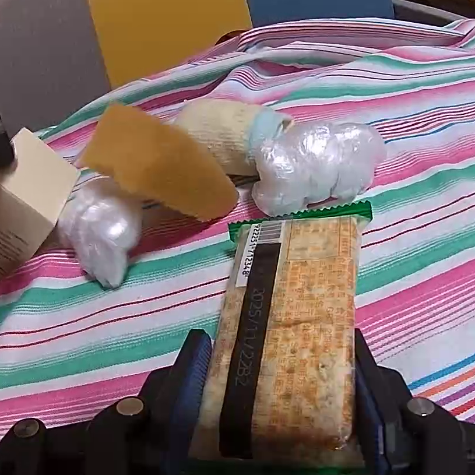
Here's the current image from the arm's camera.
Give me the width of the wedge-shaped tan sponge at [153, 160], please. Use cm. 3.2 cm
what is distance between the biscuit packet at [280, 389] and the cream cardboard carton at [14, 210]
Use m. 0.157 m
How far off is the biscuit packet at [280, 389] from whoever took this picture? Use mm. 93 mm
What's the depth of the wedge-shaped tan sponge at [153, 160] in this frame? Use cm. 13.6 cm
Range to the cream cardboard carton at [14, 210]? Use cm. 14.9 cm
